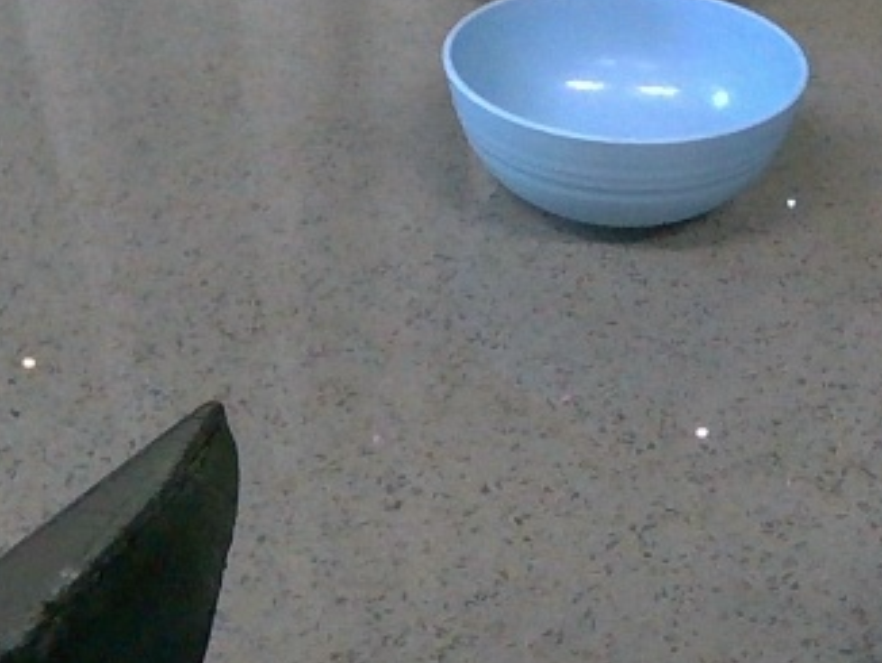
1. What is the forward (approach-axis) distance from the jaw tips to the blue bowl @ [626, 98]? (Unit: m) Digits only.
0.354
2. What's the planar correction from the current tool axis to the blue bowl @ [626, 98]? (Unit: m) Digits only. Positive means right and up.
[0.014, -0.121]
